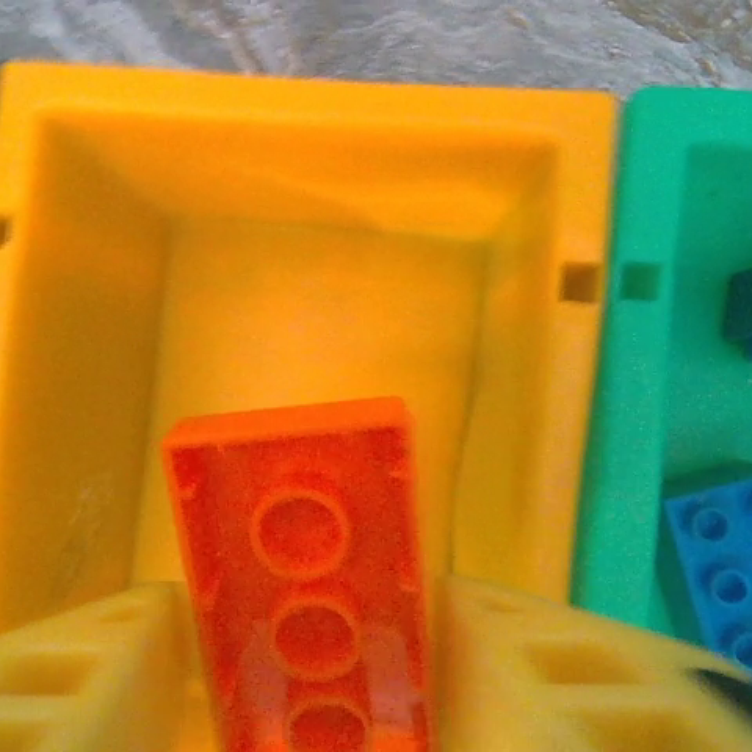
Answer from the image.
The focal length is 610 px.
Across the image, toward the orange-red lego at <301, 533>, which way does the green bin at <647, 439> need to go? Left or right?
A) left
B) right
A)
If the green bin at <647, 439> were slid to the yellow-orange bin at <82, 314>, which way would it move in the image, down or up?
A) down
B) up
B)
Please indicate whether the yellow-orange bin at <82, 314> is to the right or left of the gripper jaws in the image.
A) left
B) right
A)
